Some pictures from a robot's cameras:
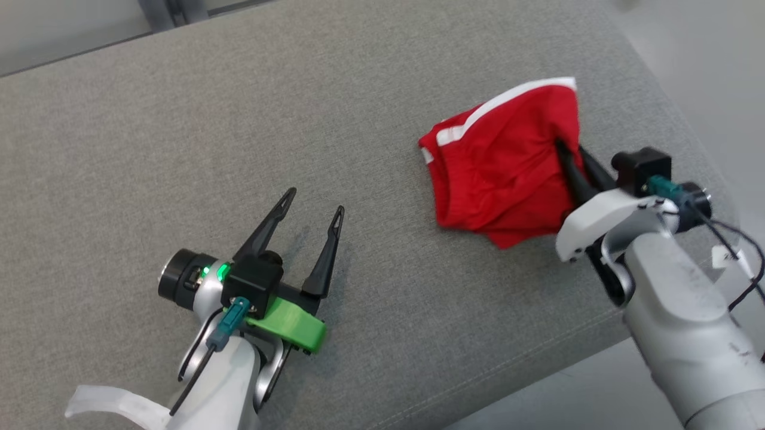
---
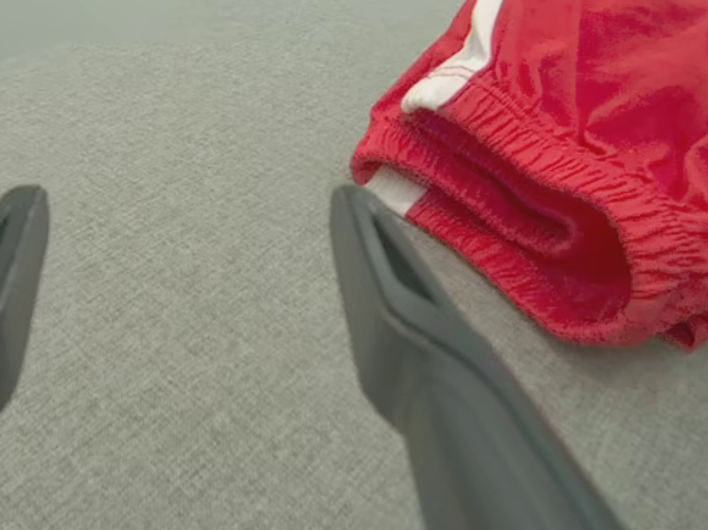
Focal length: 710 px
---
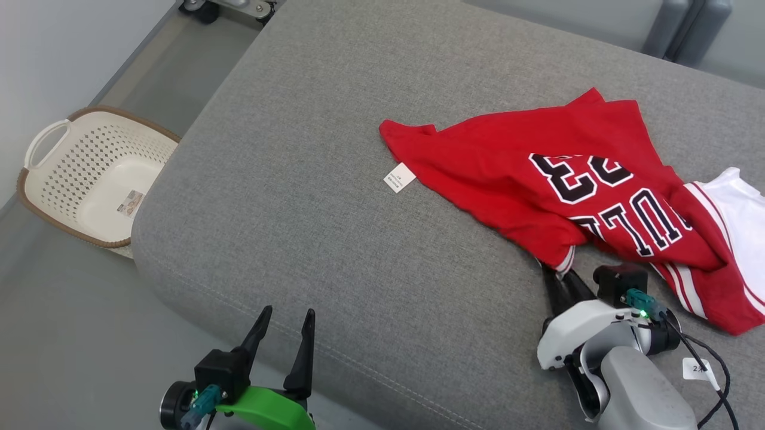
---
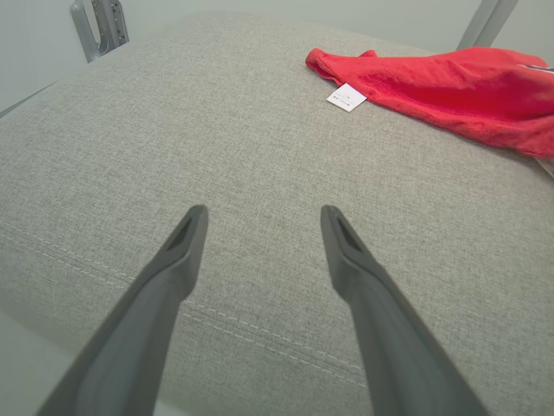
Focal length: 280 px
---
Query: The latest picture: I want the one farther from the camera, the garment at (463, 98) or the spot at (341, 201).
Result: Measured from the camera, the farther of the garment at (463, 98) and the spot at (341, 201) is the garment at (463, 98).
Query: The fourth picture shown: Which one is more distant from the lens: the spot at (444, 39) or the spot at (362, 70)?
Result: When the spot at (444, 39) and the spot at (362, 70) are compared by camera distance, the farther is the spot at (444, 39).
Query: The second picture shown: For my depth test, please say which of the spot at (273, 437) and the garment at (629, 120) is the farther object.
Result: Given the spot at (273, 437) and the garment at (629, 120), the farther one from the lens is the garment at (629, 120).
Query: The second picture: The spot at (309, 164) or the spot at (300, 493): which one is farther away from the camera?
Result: Comparing the spot at (300, 493) and the spot at (309, 164), the more distant object is the spot at (309, 164).
